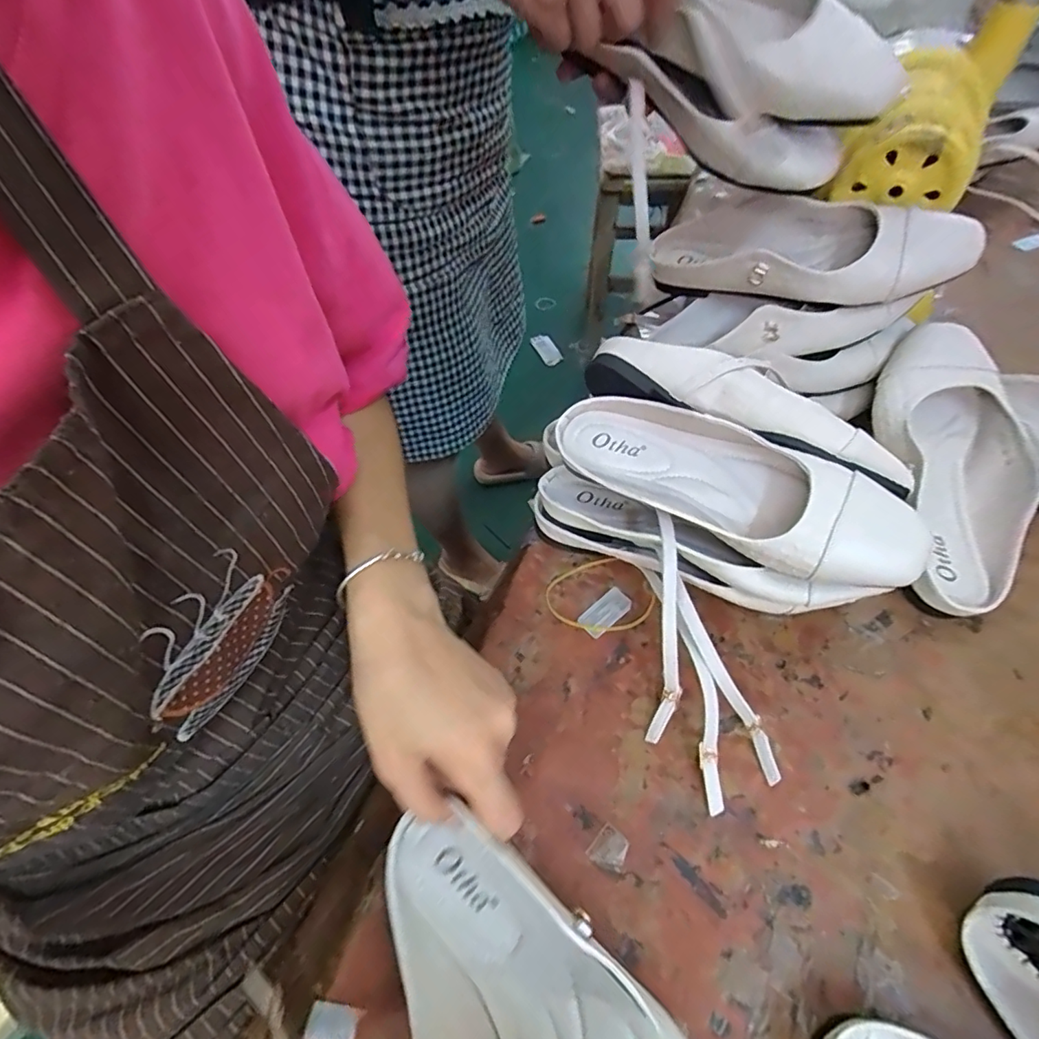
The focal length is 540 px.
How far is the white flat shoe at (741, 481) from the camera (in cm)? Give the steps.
Edges: (558, 420), (925, 563)
Physical size parallel to the image plane ≈ 25.8 cm
Size in the image = √((925 - 558)² + (563 - 420)²) = 394 px
Distance = focal length × physical size / size in the image = 540 × 25.8 / 394 = 35.4 cm
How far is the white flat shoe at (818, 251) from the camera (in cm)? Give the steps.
Edges: (656, 236), (974, 266)
Physical size parallel to the image plane ≈ 25.6 cm
Size in the image = √((974 - 656)² + (266 - 236)²) = 319 px
Distance = focal length × physical size / size in the image = 540 × 25.6 / 319 = 43.3 cm
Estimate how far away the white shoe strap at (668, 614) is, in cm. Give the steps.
Edges: (669, 514), (657, 742)
Physical size parallel to the image plane ≈ 14.1 cm
Size in the image = √((669 - 657)² + (742 - 514)²) = 228 px
Distance = focal length × physical size / size in the image = 540 × 14.1 / 228 = 33.4 cm
